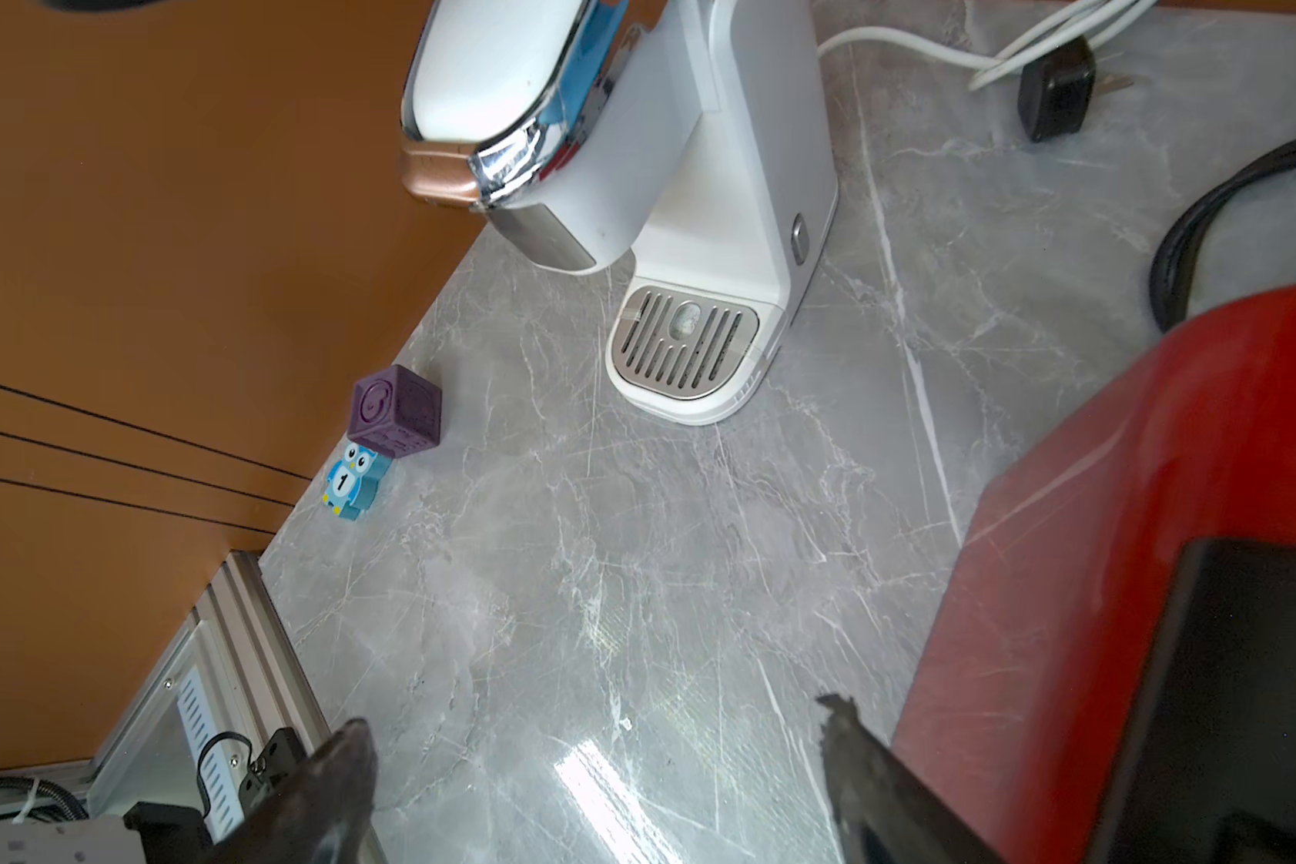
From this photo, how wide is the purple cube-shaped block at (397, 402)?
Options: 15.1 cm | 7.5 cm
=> 7.5 cm
